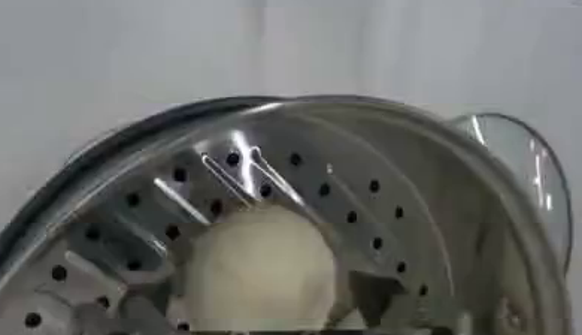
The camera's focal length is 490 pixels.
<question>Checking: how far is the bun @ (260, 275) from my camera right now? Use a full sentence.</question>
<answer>Relative to the camera, the bun @ (260, 275) sits at a depth of 204 millimeters.</answer>
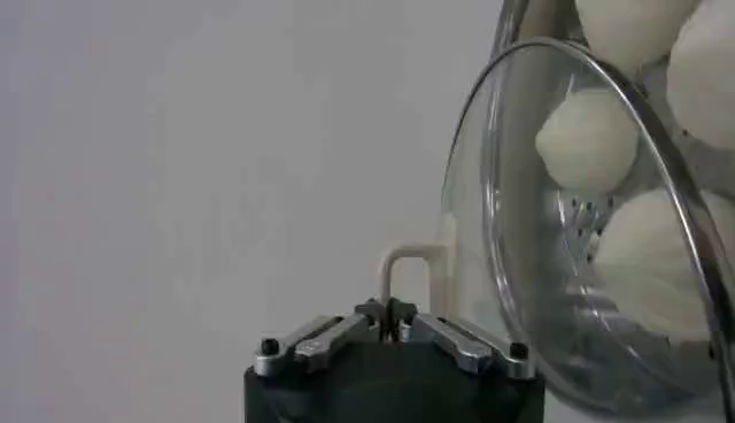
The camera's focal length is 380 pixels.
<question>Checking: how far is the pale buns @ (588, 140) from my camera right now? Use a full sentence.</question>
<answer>Relative to the camera, the pale buns @ (588, 140) sits at a depth of 249 millimeters.</answer>
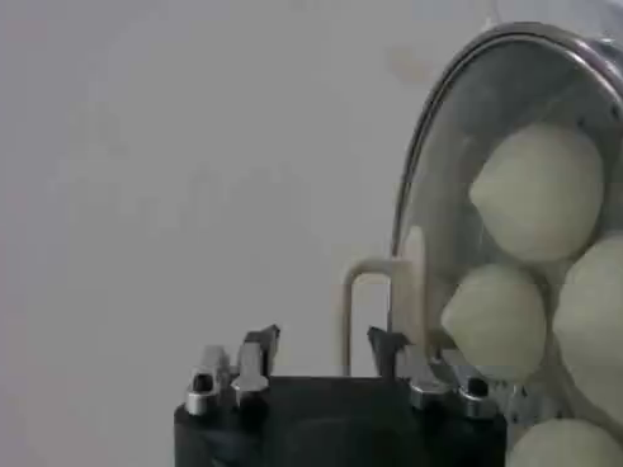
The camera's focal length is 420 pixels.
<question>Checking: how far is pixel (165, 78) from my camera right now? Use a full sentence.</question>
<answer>Relative to the camera, pixel (165, 78) sits at a depth of 552 millimeters.</answer>
